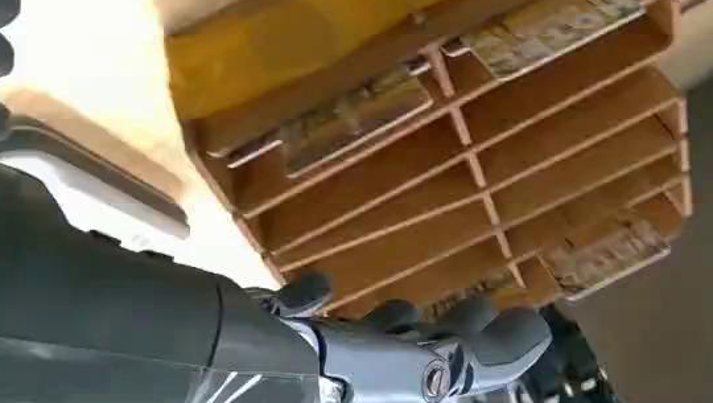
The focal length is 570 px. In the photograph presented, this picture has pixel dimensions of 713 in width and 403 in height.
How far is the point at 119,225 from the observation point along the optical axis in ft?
1.090

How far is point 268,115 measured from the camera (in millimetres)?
233

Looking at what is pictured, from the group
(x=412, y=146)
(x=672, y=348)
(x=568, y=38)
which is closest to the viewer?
(x=568, y=38)

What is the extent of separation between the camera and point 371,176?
26.2 cm

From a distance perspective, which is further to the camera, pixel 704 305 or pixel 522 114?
pixel 704 305

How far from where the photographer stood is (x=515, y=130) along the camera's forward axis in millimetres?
244

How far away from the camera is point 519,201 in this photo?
0.898 ft

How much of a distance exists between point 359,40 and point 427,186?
75 millimetres

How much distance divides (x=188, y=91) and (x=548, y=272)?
193mm

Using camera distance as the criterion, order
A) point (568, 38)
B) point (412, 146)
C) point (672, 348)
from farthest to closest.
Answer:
point (672, 348) → point (412, 146) → point (568, 38)

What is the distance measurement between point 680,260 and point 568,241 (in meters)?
0.159

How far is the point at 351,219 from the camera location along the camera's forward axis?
10.50 inches

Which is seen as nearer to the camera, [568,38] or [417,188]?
[568,38]

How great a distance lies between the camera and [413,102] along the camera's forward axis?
0.199m

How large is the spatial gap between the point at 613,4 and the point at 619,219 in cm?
12.2

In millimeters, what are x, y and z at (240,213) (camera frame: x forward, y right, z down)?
(249, -49, 5)

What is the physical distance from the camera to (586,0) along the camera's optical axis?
20.2 centimetres

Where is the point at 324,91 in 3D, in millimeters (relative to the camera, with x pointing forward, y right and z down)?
(229, -13, -44)

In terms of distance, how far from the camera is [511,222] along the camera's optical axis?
0.900 feet

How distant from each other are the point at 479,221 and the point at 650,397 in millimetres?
182

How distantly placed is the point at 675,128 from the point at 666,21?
5.3cm

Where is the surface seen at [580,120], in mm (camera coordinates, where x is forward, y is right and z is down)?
(256, 104, -37)
